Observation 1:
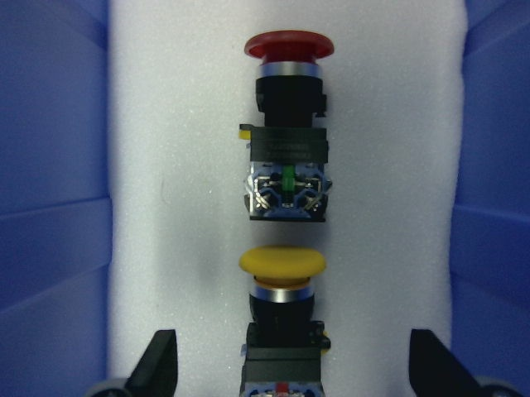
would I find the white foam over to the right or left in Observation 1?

left

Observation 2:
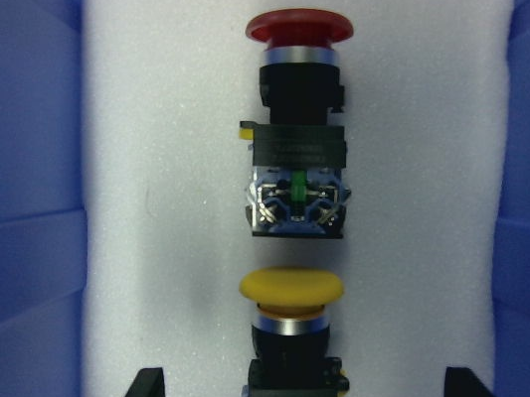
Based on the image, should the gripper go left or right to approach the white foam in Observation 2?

left

